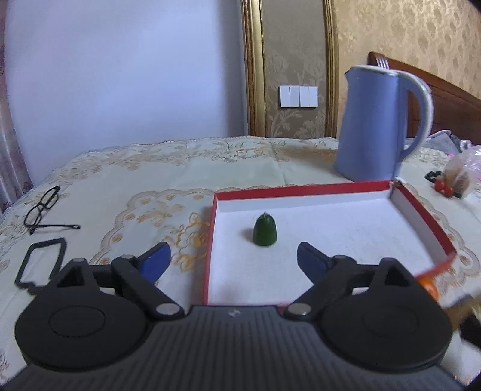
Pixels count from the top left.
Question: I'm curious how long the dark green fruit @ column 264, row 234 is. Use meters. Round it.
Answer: 0.04 m.

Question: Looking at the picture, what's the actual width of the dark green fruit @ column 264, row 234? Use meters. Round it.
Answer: 0.03 m.

